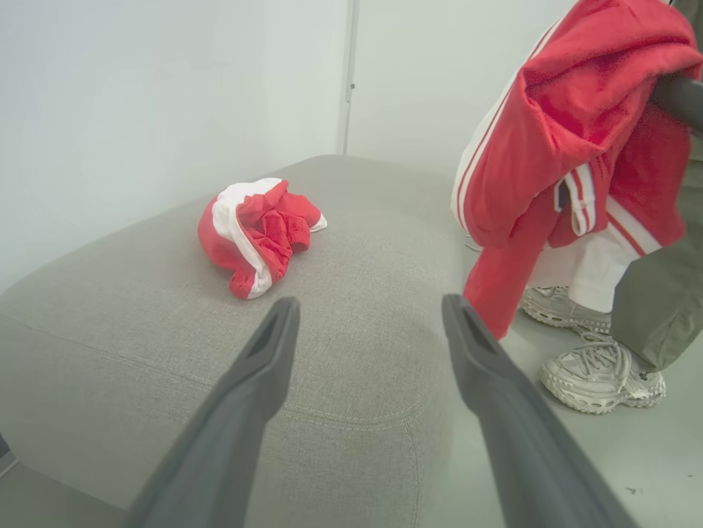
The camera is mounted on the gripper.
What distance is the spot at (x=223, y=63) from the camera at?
825 mm

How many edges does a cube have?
12 edges

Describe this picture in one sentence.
A two-fingered gripper points at a grey padded seat with a crumpled red and white garment on it, while another red and white garment hangs on the right near a person's legs.

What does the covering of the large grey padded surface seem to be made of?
It seems to be made of woven fabric.

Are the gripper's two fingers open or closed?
They are open, with a gap between them.

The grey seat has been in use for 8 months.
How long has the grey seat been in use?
8 months

